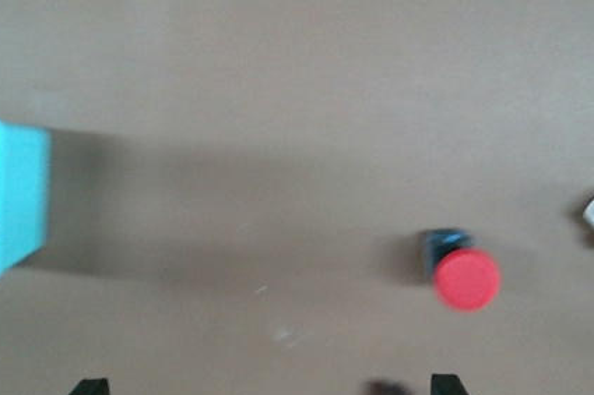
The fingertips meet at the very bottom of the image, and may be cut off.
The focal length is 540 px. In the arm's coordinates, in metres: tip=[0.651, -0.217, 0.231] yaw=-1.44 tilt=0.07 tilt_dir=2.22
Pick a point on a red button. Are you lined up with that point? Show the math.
Red button: pixel (466, 275)
Going straight down, the gripper lands at: (314, 226)
Gap right in the picture ≈ 0.098 m
Gap up in the picture ≈ -0.017 m
Picture right, in the arm's axes = (cos(yaw), sin(yaw)) = (cos(-1.44), sin(-1.44)) = (0.130, -0.991)
Picture up, in the arm's axes = (-sin(yaw), cos(yaw)) = (0.991, 0.130)
Move = gap right × picture right + gap up × picture up = 0.098 × (0.130, -0.991) + (-0.017) × (0.991, 0.130) = (-0.004, -0.099) m
New position = tip + move = (0.651, -0.217) + (-0.004, -0.099) = (0.647, -0.316) m
Distance to move = √((-0.004)² + (-0.099)²) = 0.099 m
Lined up (within 0.02 m)? 0.099 ≥ 0.02, so no
